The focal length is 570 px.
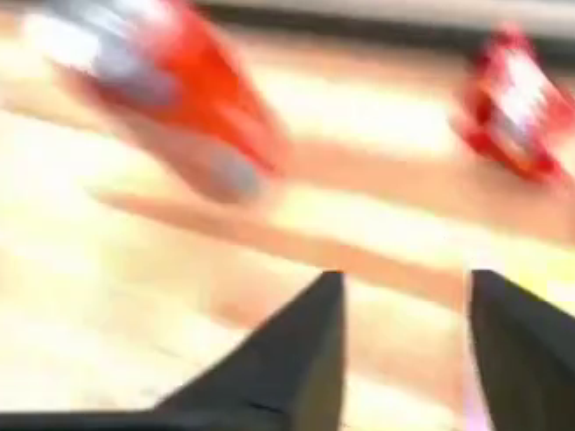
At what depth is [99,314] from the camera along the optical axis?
33.0 centimetres

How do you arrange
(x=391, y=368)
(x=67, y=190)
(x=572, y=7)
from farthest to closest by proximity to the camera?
(x=67, y=190), (x=572, y=7), (x=391, y=368)

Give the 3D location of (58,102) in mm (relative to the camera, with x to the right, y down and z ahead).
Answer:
(-156, -78, 412)

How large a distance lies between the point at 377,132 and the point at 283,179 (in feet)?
0.193

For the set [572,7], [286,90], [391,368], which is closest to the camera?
[391,368]

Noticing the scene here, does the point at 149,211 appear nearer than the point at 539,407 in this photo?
No

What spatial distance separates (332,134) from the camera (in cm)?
32.1

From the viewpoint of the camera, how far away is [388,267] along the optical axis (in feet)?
0.914

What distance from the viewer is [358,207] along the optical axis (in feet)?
0.974

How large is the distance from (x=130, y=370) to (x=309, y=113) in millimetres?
170

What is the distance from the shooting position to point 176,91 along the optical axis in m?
0.256

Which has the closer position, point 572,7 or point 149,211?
point 572,7

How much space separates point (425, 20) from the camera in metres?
0.317

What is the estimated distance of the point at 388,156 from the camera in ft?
0.991

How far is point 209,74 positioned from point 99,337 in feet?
0.513

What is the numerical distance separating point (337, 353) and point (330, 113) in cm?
25.1

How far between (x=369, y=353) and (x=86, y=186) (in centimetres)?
21.0

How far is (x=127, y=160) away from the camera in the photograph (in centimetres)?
36.8

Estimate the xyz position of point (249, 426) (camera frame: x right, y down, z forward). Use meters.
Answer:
(-0.003, 0.018, 0.050)

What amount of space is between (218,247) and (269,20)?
15.5 cm

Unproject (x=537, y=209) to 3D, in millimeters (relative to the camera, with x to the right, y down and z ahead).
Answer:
(120, -3, 261)

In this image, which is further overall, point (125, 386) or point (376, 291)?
point (125, 386)

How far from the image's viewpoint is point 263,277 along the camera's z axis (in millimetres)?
301
